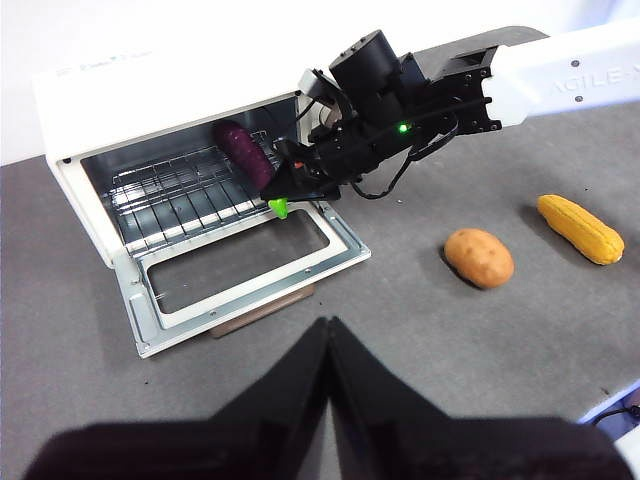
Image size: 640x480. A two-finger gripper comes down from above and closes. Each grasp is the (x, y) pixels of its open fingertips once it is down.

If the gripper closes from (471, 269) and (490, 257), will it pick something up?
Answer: No

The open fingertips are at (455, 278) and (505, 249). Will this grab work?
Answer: Yes

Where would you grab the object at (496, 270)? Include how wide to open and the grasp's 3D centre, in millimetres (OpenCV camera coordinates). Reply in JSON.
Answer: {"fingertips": [[459, 284], [519, 262]], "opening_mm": 89, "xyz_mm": [203, 41, 568]}

